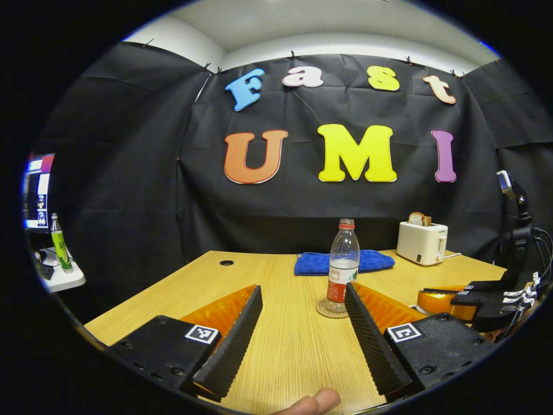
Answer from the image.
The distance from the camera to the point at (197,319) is nine centimetres.
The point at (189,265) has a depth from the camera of fifty-seven centimetres.
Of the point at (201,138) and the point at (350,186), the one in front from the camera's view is the point at (350,186).
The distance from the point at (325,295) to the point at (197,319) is thirty-seven centimetres.
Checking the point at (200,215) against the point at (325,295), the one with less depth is the point at (325,295).
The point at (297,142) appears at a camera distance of seventy-three centimetres.
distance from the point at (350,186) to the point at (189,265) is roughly sixty-eight centimetres
